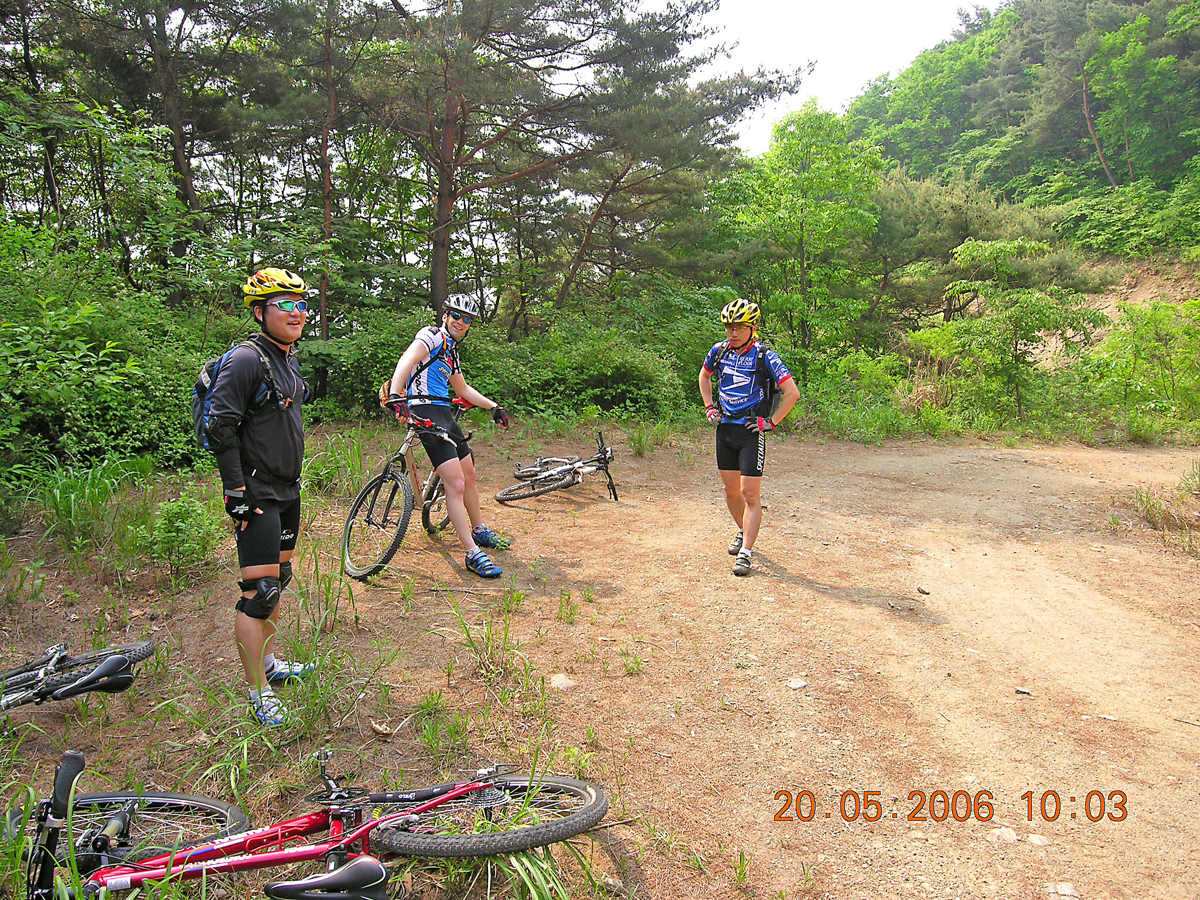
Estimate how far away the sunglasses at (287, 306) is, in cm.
322.0
